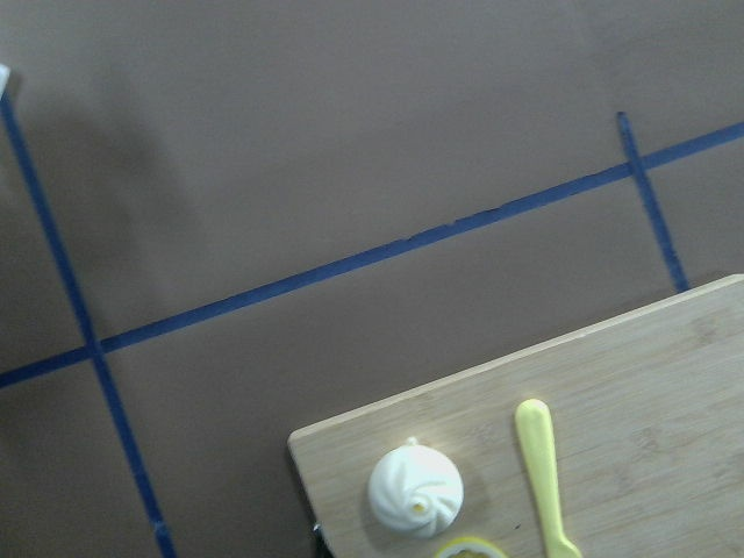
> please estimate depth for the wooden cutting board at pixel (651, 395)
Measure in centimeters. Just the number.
35.7
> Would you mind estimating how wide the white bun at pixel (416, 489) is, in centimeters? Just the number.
6.0
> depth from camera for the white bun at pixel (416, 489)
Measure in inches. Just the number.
13.3
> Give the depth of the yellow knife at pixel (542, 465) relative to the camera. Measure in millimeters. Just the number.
357
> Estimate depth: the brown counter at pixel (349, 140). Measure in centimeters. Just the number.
37.7
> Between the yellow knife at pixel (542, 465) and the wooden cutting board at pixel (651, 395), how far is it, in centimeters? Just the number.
8.6
